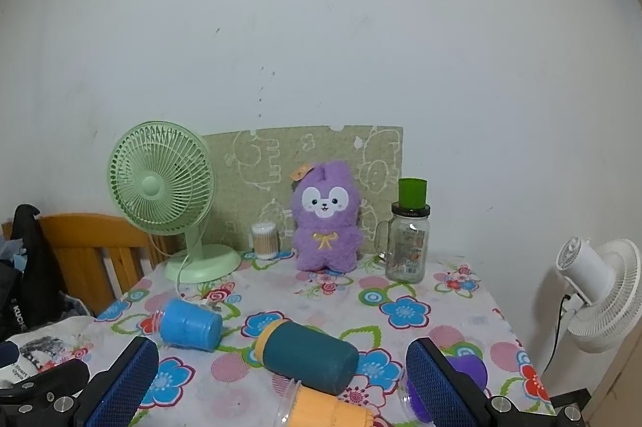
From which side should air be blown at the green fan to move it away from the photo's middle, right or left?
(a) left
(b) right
(b)
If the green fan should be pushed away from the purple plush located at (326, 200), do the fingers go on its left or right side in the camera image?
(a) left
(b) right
(b)
